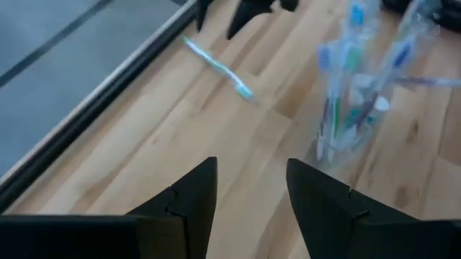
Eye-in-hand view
How far must the end effector move forward until its tips are level with the toothbrush @ (243, 91)? Answer in inches.
12.1 inches
Can you confirm the jaws are lined up with the toothbrush @ (243, 91) to within 1.8 inches? (yes/no)
yes
